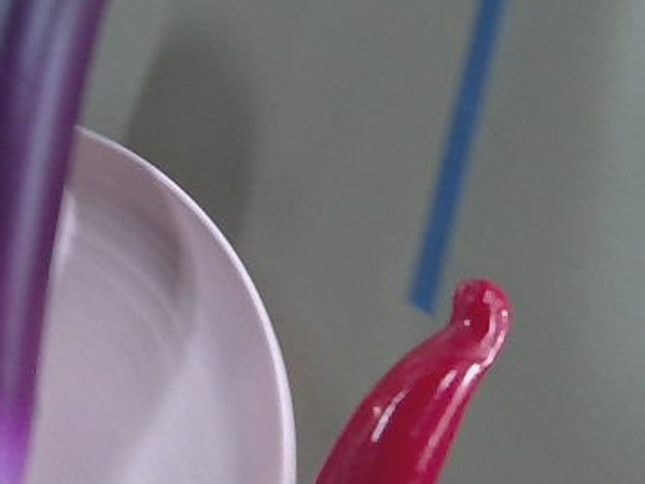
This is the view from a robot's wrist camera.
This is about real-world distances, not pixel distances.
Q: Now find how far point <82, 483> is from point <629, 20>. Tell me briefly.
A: It comes to 26.2 centimeters.
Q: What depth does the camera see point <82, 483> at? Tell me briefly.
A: Looks like 27.9 centimeters.
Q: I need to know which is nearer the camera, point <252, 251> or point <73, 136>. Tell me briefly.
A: Pretty sure it's point <73, 136>.
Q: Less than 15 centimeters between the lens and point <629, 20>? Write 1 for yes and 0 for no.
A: 0
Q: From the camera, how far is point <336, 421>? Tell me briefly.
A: Maybe 28.5 centimeters.
